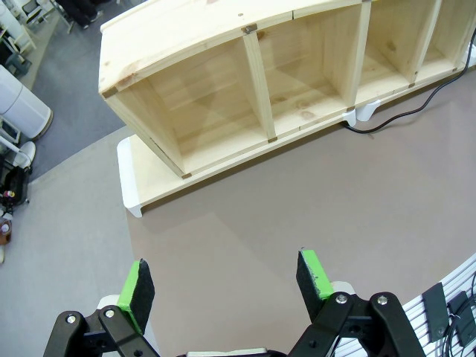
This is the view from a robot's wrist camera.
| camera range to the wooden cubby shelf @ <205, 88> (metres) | 0.60 |
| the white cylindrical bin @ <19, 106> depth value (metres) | 1.45 |
